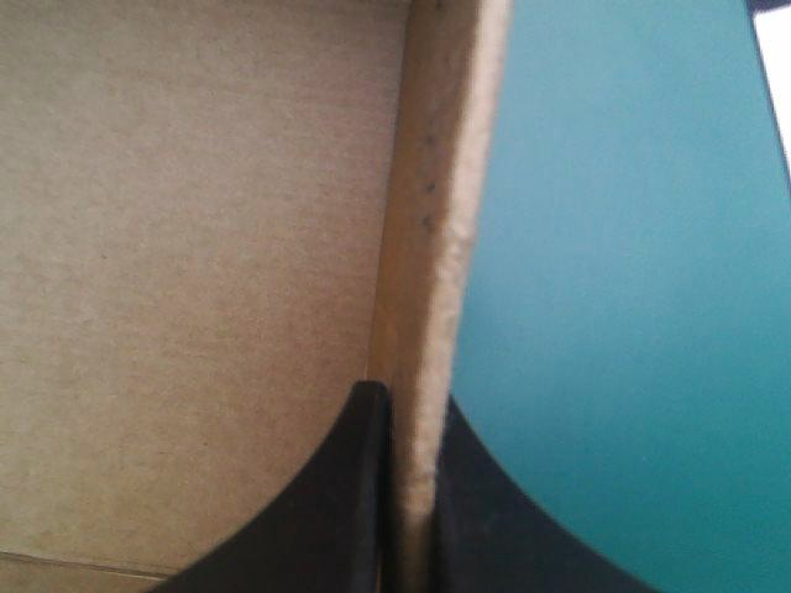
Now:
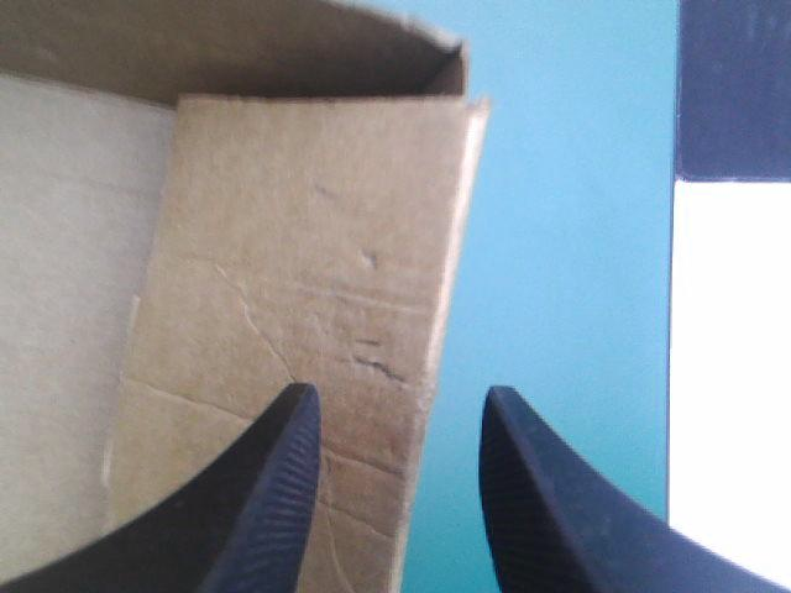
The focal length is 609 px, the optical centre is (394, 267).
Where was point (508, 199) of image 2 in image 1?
[563, 56]
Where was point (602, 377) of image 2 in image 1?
[730, 244]
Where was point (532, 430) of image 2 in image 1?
on the gripper
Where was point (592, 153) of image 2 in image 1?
out of view
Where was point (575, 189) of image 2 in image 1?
[647, 18]
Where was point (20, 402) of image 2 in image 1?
[82, 425]
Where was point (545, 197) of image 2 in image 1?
[610, 39]
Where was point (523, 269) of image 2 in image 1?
[601, 139]
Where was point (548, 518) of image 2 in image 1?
on the gripper
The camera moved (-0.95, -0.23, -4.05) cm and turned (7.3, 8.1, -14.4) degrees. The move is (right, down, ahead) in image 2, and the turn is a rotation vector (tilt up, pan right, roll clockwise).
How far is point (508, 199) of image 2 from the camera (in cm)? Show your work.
Same point in image 1: (563, 56)
Lens distortion: small
With the camera's turn undone = (563, 56) rotated by (-7.3, -8.1, 14.4) degrees = (505, 179)
Disparity in y = 179 - 199 = -20 px
Pixels from centre = 179 - 267 = -88 px
Depth = (focal length × move down - pixels from centre × move ahead) / disparity = (609 × (-0.23) - (-88) × (-4.05)) / (-20) = (-140.07 - 356.4) / (-20) = -496.47 / (-20) = 24.8 cm
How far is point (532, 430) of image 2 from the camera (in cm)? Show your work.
Same point in image 1: it moves with the camera, so can't triangulate
Estimated depth ≈ 9.9 cm
